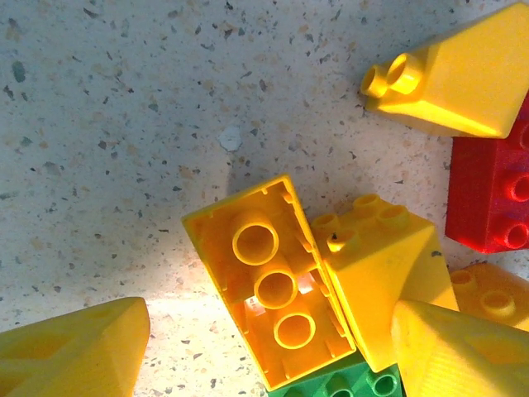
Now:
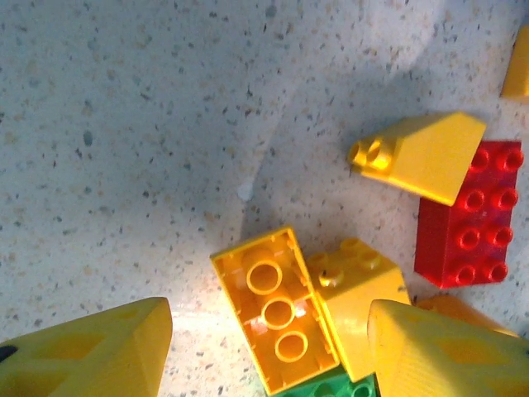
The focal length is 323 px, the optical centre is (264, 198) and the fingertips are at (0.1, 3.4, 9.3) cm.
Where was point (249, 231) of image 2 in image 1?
[238, 188]
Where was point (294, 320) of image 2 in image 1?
[297, 298]
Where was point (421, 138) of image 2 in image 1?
[465, 42]
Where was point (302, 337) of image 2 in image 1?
[307, 319]
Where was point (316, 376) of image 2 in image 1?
[328, 366]
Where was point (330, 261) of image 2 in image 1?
[341, 223]
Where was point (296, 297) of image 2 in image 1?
[298, 269]
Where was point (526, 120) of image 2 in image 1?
out of view
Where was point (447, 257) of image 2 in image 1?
[492, 214]
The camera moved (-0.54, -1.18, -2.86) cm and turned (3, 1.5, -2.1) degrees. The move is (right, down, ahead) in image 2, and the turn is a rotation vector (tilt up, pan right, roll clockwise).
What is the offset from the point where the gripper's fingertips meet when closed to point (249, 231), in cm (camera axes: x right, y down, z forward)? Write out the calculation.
Same point in image 1: (238, 188)
Lens distortion: small
Without the rotation = (238, 188) rotated by (-3, -1.5, 2.1) degrees = (230, 204)
Shift in y = 204 − 231 = -27 px
Pixels from centre = 204 − 198 = 6 px
Depth = (focal length × move down − pixels from centre × move ahead) / shift = (323 × (-1.18) − 6 × (-2.86)) / (-27) = (-381.14 − (-17.16)) / (-27) = -363.98 / (-27) = 13.5 cm
Right of the camera = (x − centre x) × depth / focal length = (249 − 264) × 13.5 / 323 = -0.6 cm
Down from the camera = (y − centre y) × depth / focal length = (231 − 198) × 13.5 / 323 = 1.4 cm
From the fingertips = (right, down, depth) − fingertips = (-0.6, 1.4, 13.5) − (0.1, 3.4, 9.3) = (-0.7, -2.0, 4.2) cm
Is that point where the fingertips would close? no
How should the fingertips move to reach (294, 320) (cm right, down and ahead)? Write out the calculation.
Same point in image 1: (297, 298)
Lens distortion: small
Without the rotation = (297, 298) rotated by (-3, -1.5, 2.1) degrees = (285, 318)
Shift in x = 285 − 294 = -9 px, too small to triangulate
Depth by eye ≈ 12.7 cm
Right of the camera = (x − centre x) × depth / focal length = (294 − 264) × 12.7 / 323 = 1.2 cm
Down from the camera = (y − centre y) × depth / focal length = (320 − 198) × 12.7 / 323 = 4.8 cm
From the fingertips = (right, down, depth) − fingertips = (1.2, 4.8, 12.7) − (0.1, 3.4, 9.3) = (1.1, 1.4, 3.4) cm
Is that point where the fingertips would close? no
